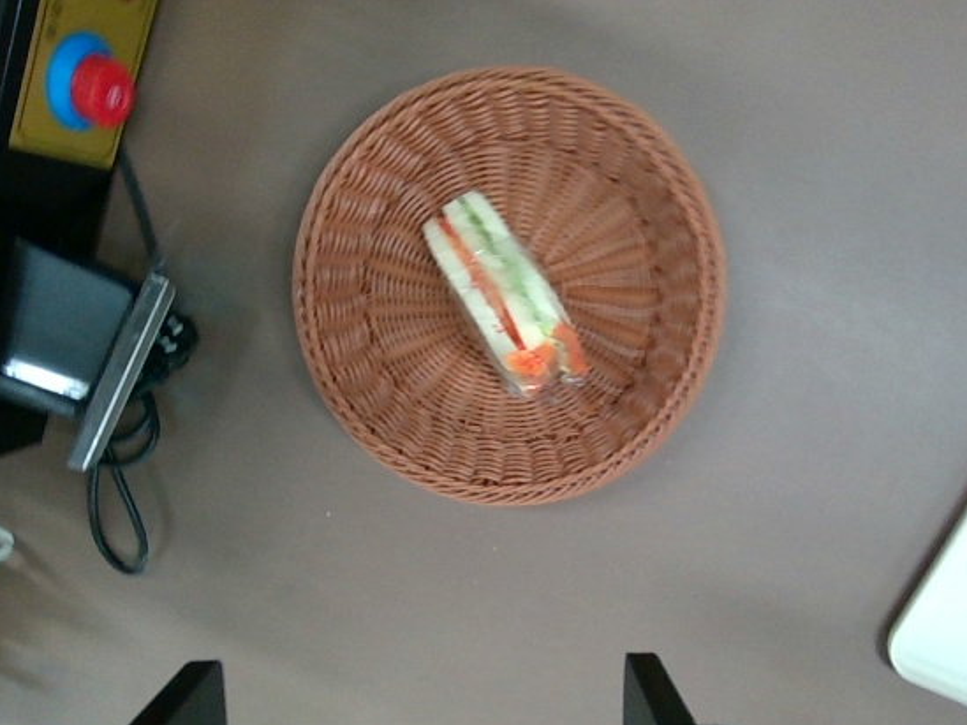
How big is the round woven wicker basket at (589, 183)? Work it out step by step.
Real span ≈ 29.0 cm
Edges: (509, 69), (509, 504)
Span in pixels = 504 − 69 = 435 px
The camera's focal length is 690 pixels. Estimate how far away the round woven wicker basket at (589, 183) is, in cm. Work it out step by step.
Distance from the camera = focal length × real span / span in pixels = 690 × 29.0 / 435 = 46.0 cm
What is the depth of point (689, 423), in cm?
53.3
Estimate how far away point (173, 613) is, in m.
0.594
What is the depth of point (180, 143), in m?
0.501
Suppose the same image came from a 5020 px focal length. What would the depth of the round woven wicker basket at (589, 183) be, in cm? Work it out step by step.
Distance from the camera = focal length × real span / span in pixels = 5020 × 29.0 / 435 = 334.7 cm
